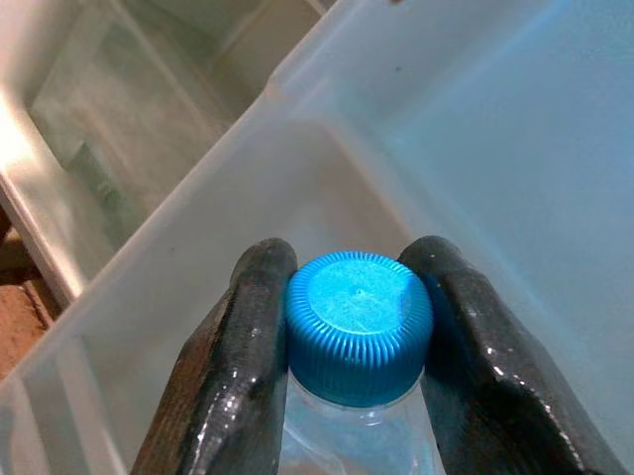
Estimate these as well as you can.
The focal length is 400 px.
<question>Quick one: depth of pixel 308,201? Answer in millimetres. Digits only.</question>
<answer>205</answer>
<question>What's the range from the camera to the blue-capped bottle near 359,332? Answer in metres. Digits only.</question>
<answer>0.07</answer>
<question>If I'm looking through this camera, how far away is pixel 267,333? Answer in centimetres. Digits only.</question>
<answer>7</answer>
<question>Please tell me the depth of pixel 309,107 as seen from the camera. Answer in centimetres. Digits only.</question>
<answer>18</answer>
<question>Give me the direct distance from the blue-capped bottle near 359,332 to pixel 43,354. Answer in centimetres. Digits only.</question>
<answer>27</answer>
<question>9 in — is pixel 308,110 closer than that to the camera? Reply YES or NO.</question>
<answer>YES.</answer>
